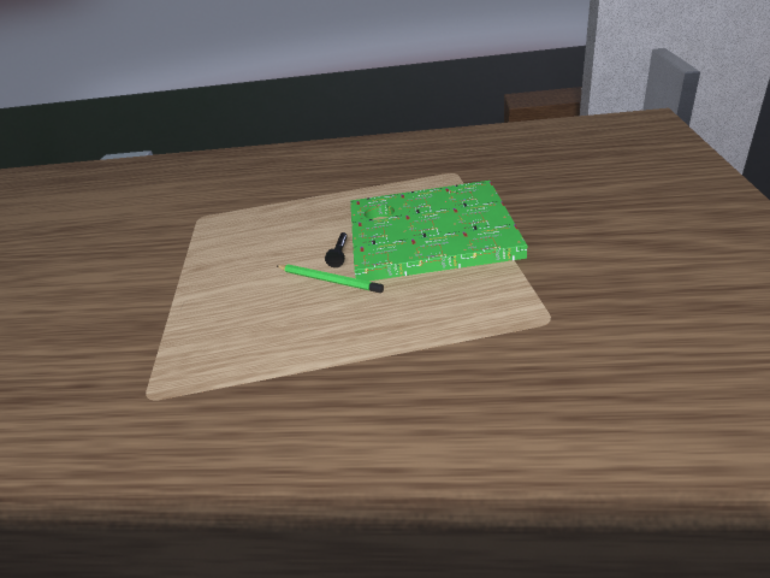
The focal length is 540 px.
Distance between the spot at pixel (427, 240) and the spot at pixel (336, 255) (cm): 11 cm
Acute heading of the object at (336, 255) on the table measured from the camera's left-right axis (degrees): 82 deg
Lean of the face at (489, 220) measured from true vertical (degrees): 90 deg
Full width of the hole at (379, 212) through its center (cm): 4 cm
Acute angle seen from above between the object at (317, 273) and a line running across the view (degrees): 28 deg
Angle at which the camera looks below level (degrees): 35 deg
